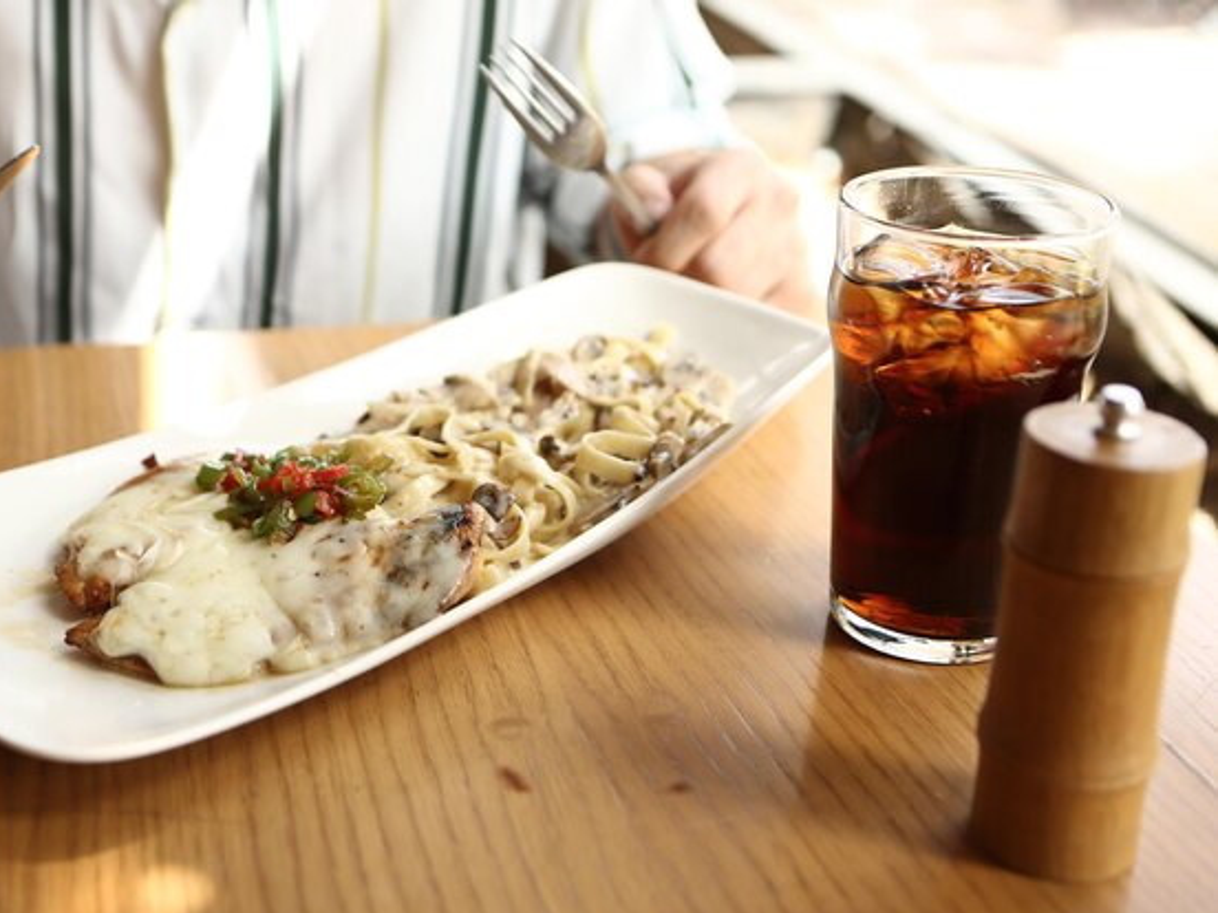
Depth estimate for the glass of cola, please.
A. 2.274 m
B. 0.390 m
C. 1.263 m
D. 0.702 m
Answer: D
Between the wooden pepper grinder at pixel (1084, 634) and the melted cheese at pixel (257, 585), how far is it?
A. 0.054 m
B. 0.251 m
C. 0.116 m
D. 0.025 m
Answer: B
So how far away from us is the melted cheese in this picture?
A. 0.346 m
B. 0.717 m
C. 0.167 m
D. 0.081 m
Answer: B
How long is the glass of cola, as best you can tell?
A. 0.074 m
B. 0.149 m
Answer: B
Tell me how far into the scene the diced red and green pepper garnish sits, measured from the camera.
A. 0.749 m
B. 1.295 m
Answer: A
